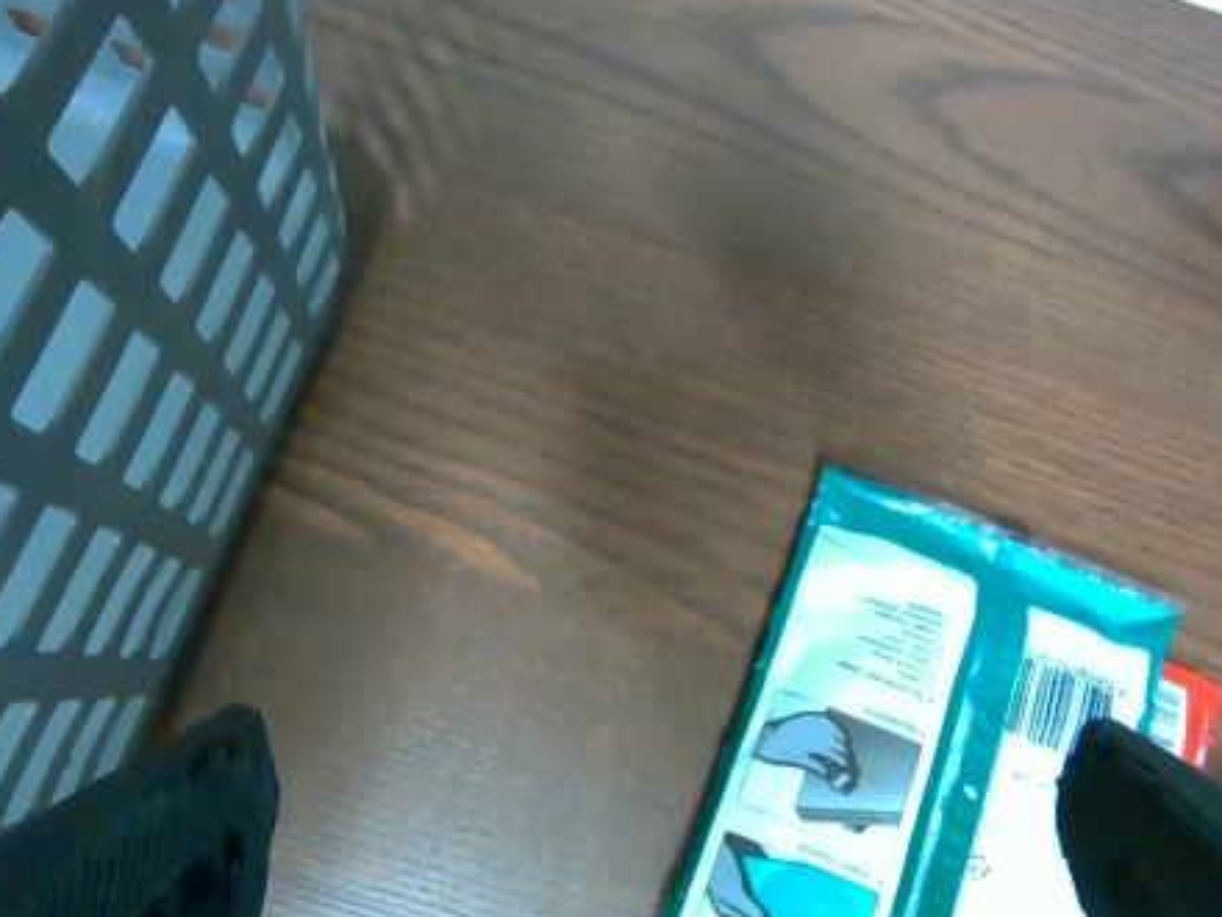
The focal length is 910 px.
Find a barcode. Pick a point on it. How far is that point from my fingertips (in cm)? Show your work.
Where the fingertips would meet: pixel (672, 768), depth ≈ 9.5 cm
Barcode: pixel (1059, 693), depth ≈ 30.7 cm
Forward = object depth - fingertip depth = 30.7 - 9.5 = 21.2 cm
Right of the fingertips ≈ 13.0 cm
Down from the fingertips ≈ 4.9 cm
Total distance = √(forward² + right² + down²) = √(21.2² + 13.0² + 4.9²) = 25.3 cm
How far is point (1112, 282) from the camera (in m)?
0.376
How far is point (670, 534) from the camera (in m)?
0.322
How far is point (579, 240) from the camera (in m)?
0.351
